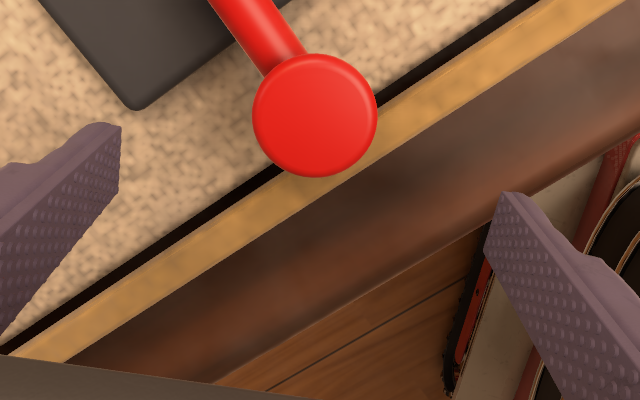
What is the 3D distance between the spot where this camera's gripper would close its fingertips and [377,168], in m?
0.046

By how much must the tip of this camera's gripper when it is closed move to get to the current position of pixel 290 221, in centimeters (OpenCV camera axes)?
(-0.9, 1.2, 4.6)

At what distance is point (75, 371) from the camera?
0.075m

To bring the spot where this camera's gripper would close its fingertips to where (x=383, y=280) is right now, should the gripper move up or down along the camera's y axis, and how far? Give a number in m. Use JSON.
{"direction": "down", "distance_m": 0.039}

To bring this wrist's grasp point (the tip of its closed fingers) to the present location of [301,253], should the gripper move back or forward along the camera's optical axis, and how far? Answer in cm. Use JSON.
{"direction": "forward", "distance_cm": 5.1}

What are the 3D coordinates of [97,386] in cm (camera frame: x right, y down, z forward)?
(-2.7, 2.2, 7.3)

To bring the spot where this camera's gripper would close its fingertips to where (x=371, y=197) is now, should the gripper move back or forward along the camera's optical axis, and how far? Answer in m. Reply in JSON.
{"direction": "forward", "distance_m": 0.042}

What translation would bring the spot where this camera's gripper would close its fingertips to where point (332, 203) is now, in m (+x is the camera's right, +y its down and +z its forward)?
(0.009, 0.005, 0.043)

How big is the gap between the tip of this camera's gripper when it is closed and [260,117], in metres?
0.038

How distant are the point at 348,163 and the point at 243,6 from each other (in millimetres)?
56

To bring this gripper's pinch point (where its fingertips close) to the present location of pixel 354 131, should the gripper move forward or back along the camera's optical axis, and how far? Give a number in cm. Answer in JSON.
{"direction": "back", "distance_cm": 2.7}

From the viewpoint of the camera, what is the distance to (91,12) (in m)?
0.205

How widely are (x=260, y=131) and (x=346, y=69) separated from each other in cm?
3.1

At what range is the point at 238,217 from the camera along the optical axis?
0.744ft

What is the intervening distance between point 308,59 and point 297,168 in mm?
33

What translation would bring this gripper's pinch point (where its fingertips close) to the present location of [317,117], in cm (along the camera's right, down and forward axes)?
(0.3, -2.1, -2.9)

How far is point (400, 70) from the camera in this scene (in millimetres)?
220

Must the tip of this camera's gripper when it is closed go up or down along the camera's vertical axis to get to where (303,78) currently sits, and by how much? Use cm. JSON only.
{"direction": "up", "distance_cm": 3.2}

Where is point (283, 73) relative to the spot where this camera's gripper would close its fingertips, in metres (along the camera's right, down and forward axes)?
(-0.007, -0.033, -0.033)

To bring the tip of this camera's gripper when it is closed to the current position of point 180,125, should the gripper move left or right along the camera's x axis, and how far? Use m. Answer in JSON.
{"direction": "left", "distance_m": 0.049}
